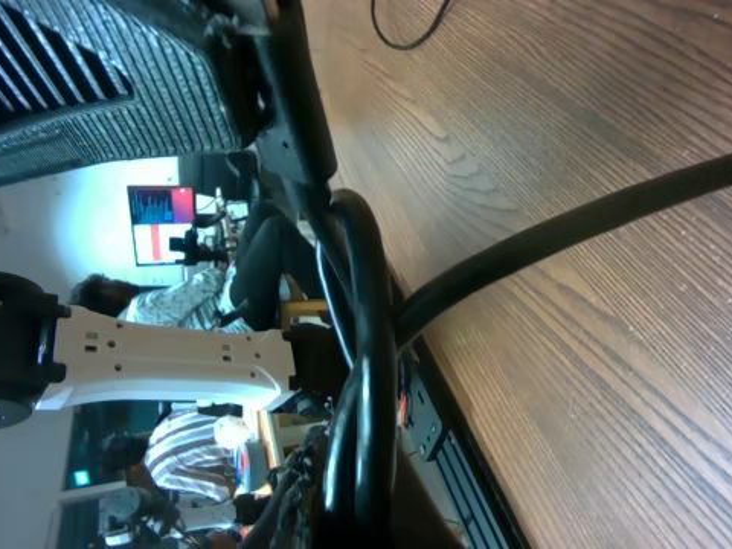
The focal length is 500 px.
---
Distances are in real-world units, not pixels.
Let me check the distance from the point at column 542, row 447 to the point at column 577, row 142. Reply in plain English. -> I get 8.7 inches.
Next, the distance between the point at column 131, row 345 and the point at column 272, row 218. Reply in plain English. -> My estimate is 58.1 inches.
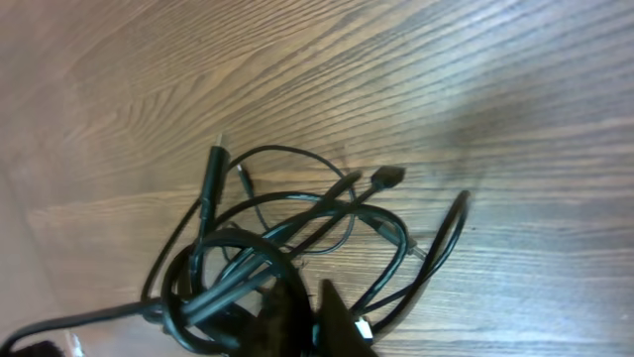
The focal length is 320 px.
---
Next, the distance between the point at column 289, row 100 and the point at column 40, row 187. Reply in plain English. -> About 24.5 inches, straight-line.
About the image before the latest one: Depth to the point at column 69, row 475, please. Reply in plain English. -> The point at column 69, row 475 sits about 146.6 inches away.
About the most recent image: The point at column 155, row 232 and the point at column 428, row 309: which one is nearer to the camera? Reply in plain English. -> The point at column 428, row 309 is nearer.
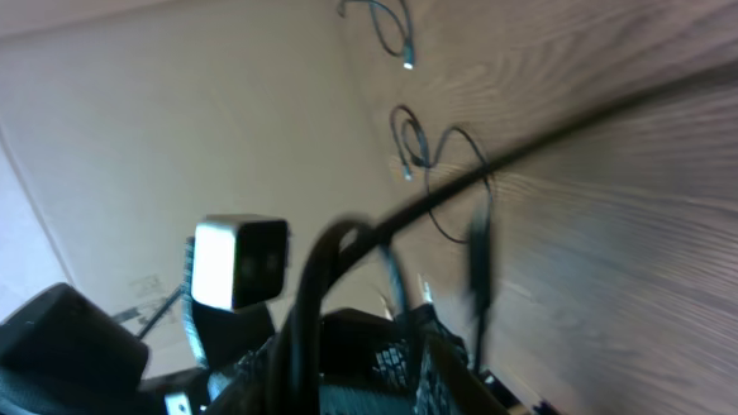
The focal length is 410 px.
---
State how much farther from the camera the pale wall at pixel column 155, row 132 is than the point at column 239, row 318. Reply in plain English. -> Around 22.4 inches deeper.
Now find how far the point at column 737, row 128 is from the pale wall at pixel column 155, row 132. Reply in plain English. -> Around 32.6 inches.
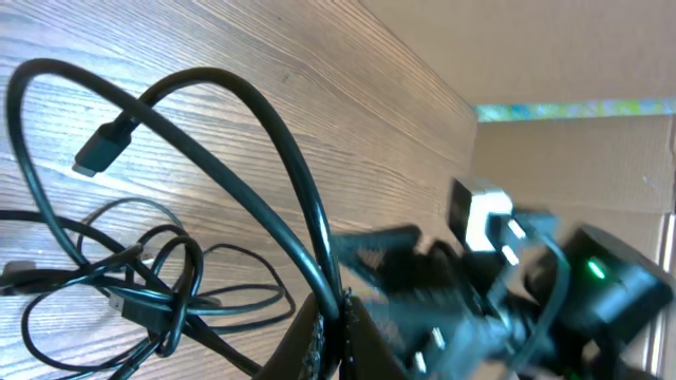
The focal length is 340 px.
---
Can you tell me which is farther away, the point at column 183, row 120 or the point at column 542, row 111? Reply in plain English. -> My answer is the point at column 542, row 111.
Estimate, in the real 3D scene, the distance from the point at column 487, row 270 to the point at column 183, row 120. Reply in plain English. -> Looks like 14.1 inches.
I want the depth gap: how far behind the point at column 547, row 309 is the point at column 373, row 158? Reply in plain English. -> About 16.5 inches.
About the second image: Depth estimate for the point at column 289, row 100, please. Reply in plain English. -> Somewhere near 12.1 inches.
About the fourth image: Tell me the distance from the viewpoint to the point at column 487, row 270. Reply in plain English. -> That's 9.2 inches.
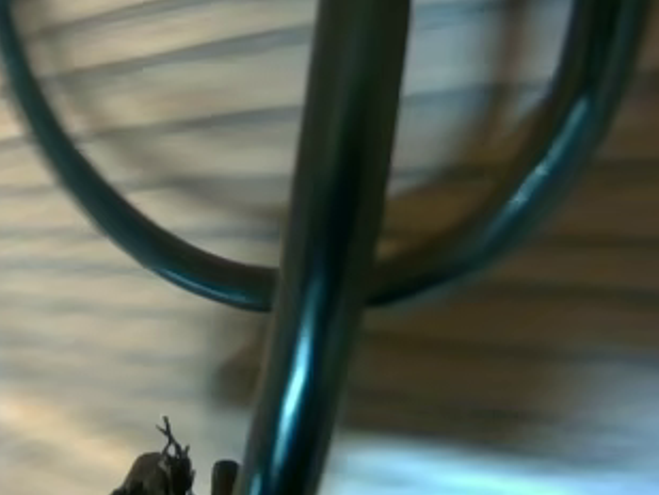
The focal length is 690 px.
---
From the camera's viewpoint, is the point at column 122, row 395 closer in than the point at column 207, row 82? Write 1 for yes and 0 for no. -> 0
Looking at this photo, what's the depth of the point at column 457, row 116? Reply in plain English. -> Around 3.1 inches.
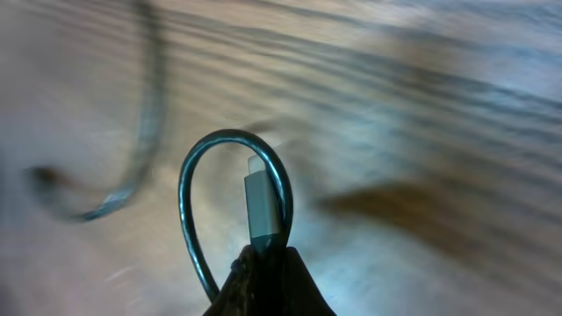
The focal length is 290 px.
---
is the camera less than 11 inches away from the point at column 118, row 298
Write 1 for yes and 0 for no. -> 1
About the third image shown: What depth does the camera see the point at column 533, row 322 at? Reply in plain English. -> Looks like 20.9 inches.
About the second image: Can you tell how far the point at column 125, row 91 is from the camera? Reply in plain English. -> About 16.7 inches from the camera.
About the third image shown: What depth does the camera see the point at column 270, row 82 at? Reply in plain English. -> It's about 32.2 inches away.
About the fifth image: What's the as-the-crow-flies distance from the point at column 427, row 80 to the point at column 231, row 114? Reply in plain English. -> About 1.0 inches apart.
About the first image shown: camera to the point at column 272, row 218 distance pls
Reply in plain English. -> 71.7 inches.
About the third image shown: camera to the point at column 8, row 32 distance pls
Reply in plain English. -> Maybe 23.5 inches.
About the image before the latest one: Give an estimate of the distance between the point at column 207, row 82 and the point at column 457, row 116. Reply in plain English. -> Roughly 1.2 inches in a straight line.
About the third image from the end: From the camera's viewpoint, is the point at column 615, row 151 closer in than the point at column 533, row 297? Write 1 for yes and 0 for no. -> 0
